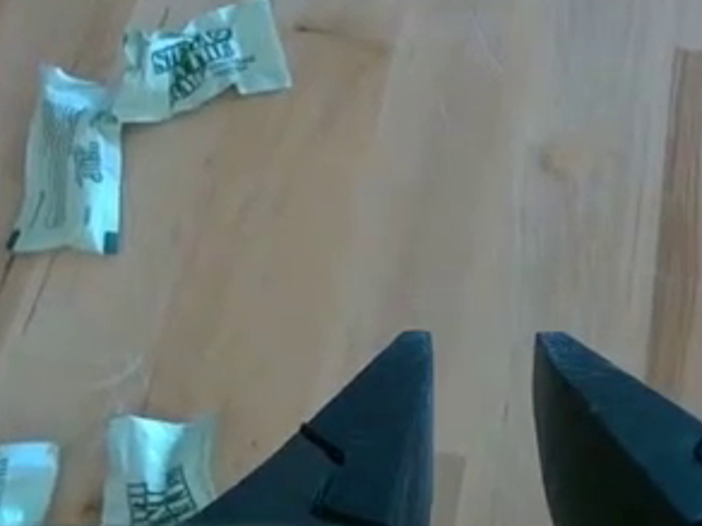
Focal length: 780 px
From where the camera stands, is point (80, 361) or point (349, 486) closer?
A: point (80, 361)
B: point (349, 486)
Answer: B
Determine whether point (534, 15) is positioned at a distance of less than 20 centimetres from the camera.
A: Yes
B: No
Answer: B
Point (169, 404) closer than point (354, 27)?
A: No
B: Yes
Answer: B
